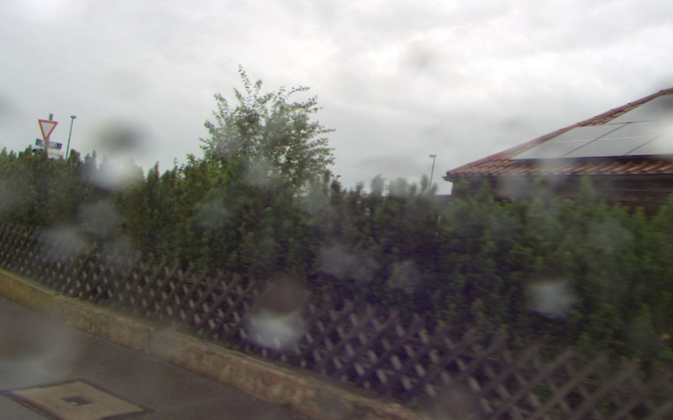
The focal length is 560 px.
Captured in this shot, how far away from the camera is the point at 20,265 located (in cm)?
688

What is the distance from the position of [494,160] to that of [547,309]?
656 cm

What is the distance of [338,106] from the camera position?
4700mm

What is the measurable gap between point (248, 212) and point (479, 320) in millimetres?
2374

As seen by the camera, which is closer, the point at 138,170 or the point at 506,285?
the point at 506,285

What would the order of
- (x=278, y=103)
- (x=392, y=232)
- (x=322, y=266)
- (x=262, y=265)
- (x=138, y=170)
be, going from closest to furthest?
(x=392, y=232)
(x=322, y=266)
(x=262, y=265)
(x=138, y=170)
(x=278, y=103)

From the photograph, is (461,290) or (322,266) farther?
(322,266)

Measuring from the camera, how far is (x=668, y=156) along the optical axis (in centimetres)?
659

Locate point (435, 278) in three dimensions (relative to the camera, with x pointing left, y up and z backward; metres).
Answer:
(-0.72, -0.49, -4.07)

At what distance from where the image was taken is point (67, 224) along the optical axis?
685 centimetres

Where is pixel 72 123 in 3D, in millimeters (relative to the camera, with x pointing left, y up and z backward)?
(22643, 7097, -50798)

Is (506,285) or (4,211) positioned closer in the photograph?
(506,285)

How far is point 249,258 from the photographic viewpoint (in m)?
4.97

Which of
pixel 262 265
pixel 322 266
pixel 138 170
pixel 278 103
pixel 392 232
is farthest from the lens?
pixel 278 103

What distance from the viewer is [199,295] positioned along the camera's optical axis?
4976 millimetres

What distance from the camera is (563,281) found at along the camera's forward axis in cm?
369

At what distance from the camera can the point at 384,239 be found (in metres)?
4.21

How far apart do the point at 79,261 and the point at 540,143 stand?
304 inches

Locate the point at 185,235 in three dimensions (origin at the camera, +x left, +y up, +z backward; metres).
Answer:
(1.46, -0.25, -5.59)

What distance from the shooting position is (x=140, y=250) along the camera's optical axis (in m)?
5.94

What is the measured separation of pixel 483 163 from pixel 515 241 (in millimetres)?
6282

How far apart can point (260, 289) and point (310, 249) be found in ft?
2.06

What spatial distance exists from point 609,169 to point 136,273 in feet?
19.6
